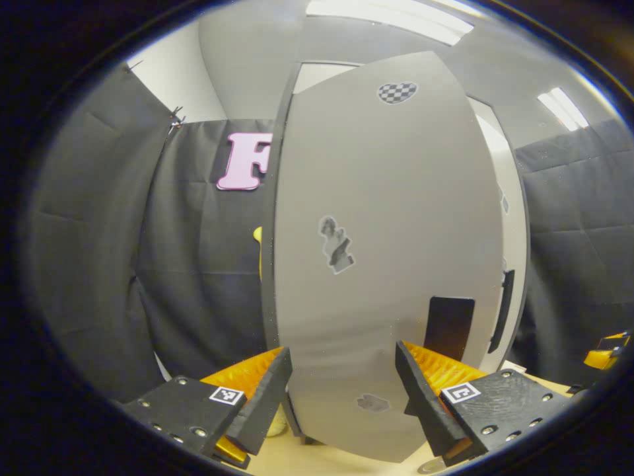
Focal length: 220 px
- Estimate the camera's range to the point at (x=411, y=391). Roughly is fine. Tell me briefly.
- The distance from the camera to the point at (x=411, y=391) is 3 in.
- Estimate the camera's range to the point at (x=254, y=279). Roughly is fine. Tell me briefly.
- The distance from the camera to the point at (x=254, y=279) is 28 in.
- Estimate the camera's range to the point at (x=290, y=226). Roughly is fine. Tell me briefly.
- The distance from the camera to the point at (x=290, y=226) is 10 in.
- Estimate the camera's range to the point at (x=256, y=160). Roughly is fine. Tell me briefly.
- The distance from the camera to the point at (x=256, y=160) is 32 in.
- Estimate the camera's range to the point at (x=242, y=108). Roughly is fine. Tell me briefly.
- The distance from the camera to the point at (x=242, y=108) is 75 in.
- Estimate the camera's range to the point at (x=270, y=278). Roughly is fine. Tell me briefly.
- The distance from the camera to the point at (x=270, y=278) is 10 in.
